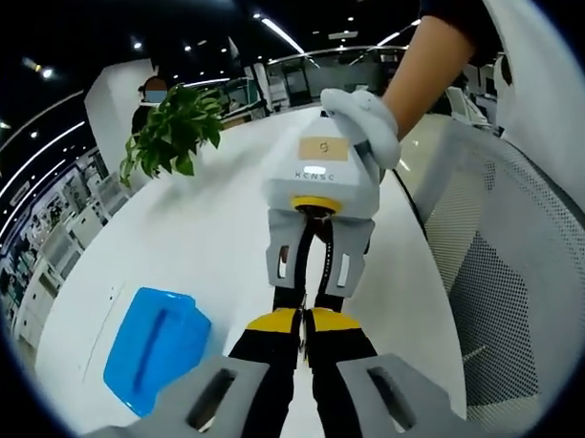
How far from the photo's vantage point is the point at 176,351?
148 millimetres

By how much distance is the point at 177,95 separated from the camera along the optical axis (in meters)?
0.468

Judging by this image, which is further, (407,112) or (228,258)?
(228,258)

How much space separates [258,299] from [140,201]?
0.808 metres

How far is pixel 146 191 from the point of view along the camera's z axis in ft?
2.692

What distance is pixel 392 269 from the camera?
22.4cm

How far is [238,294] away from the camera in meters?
0.251

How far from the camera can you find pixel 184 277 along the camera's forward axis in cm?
29.6

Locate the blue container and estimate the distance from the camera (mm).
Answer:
[156,346], 192 mm

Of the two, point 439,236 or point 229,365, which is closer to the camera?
point 229,365

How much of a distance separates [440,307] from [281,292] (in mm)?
175

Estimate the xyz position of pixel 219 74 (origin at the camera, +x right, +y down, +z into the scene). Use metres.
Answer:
(-1.877, -3.591, 3.861)

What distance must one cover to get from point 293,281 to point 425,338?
151mm

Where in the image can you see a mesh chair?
(508,275)

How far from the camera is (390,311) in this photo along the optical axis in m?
0.182

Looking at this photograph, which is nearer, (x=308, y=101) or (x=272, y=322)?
(x=272, y=322)

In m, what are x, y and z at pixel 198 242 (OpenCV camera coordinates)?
(-0.185, 0.047, 0.365)

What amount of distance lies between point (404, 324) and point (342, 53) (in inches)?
234.94

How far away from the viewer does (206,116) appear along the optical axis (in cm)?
49.1
